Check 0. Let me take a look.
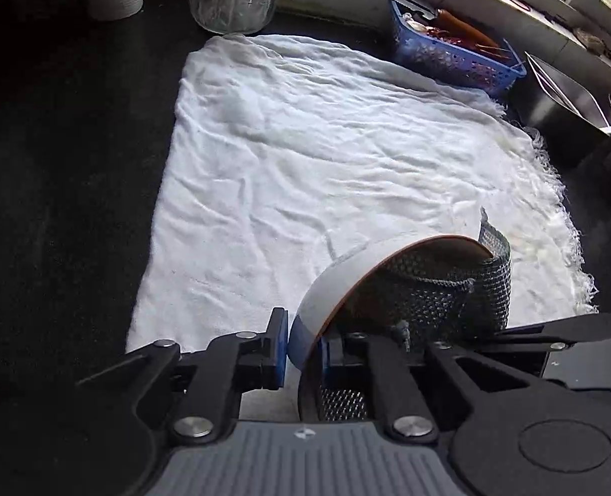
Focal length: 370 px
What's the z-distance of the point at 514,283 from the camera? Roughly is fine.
Approx. 252 mm
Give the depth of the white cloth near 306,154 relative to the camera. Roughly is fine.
Approx. 265 mm
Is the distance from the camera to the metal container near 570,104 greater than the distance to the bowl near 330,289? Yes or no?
Yes
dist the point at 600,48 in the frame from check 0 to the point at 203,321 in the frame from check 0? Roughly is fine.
Approx. 606 mm
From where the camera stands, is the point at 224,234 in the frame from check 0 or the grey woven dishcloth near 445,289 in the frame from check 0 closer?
The grey woven dishcloth near 445,289 in the frame from check 0
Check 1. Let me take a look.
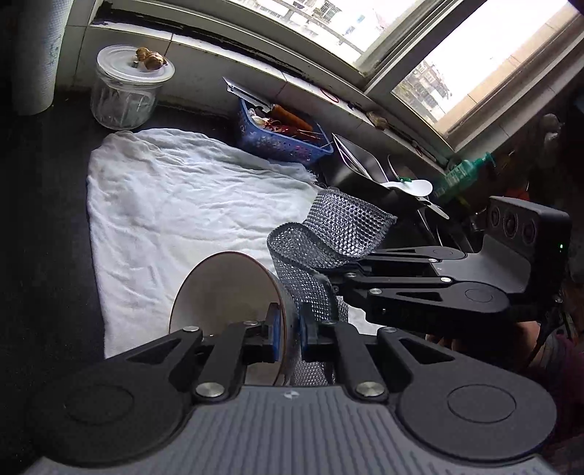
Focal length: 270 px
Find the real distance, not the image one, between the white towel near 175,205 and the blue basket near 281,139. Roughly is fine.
Approx. 180 mm
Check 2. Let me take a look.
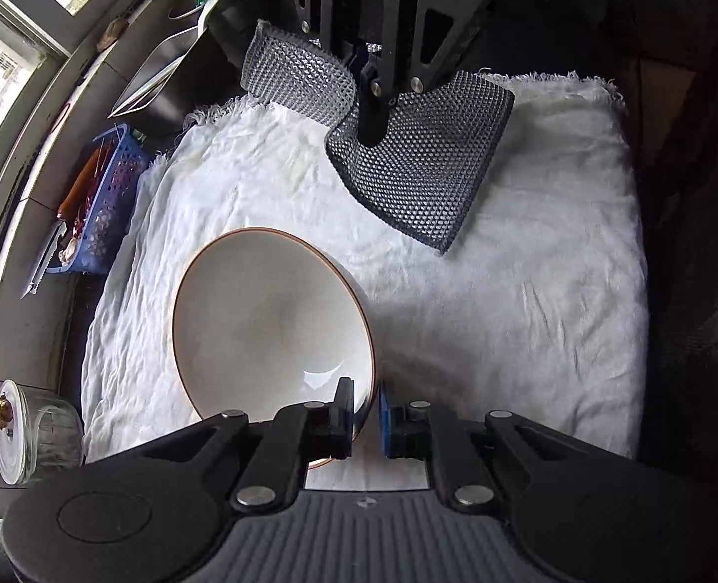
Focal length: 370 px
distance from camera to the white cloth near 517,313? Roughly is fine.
Approx. 187 mm
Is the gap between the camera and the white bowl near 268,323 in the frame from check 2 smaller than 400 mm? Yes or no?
Yes
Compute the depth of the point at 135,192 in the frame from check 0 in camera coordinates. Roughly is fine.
Approx. 221 mm
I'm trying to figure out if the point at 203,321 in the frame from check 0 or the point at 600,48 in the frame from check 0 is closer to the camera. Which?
The point at 203,321 in the frame from check 0
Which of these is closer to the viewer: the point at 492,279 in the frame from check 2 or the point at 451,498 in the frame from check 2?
The point at 451,498 in the frame from check 2
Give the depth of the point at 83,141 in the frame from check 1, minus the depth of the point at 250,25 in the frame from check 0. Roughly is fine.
-90 mm
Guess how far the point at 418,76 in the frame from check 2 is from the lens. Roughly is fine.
Approx. 136 mm
